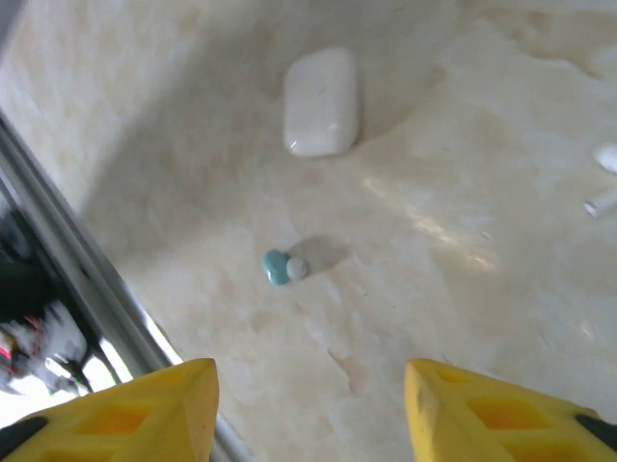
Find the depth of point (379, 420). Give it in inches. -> Point (379, 420) has a depth from the camera of 7.6 inches.
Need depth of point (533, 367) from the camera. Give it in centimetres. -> From where the picture was taken, point (533, 367) is about 16.4 centimetres away.
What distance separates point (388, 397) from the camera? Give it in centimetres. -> From the lens, point (388, 397) is about 19.2 centimetres away.
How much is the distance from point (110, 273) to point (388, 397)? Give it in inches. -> The straight-line distance between point (110, 273) and point (388, 397) is 9.4 inches.
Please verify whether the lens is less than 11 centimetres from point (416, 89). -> Nope
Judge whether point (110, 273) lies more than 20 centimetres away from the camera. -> Yep
